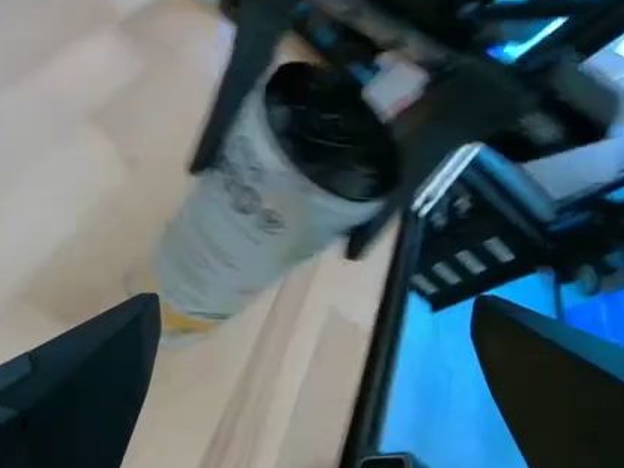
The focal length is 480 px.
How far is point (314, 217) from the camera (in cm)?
14.4
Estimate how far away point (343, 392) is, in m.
0.362
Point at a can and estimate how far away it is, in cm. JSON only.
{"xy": [266, 201], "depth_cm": 14.5}
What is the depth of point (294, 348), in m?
0.355
